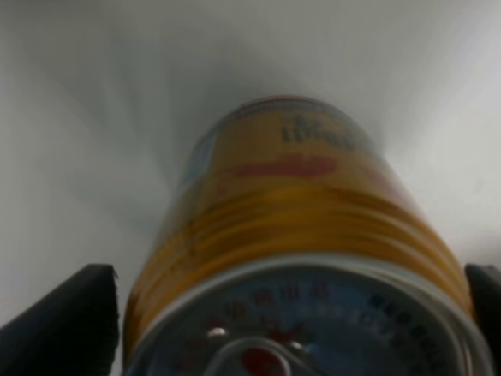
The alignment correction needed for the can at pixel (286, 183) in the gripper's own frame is 1 millimetre to the left and 37 millimetres up.
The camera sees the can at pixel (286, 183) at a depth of 90 millimetres.
